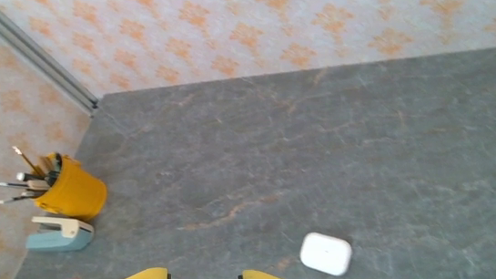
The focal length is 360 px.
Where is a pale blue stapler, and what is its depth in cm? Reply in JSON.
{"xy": [74, 233], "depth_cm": 63.6}
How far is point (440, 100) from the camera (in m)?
0.488
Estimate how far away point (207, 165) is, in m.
0.626
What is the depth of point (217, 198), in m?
0.580
